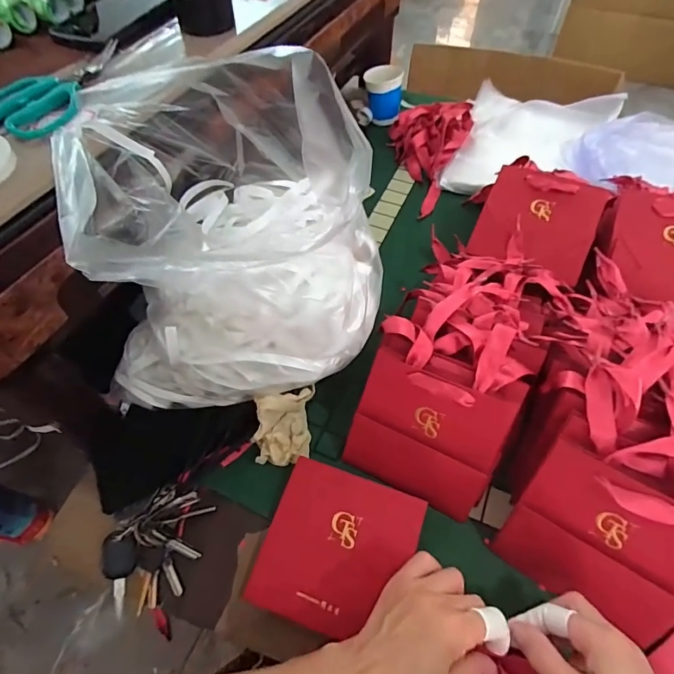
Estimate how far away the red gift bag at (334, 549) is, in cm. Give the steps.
Edge pixels: (368, 479), (306, 628)
Real size: about 15.6 cm
Apparent size = sqrt((368 - 306)^2 + (628 - 479)^2) = 161 px
Focal length: about 430 px
Distance = focal length * real size / apparent size = 430 * 15.6 / 161 = 41.7 cm
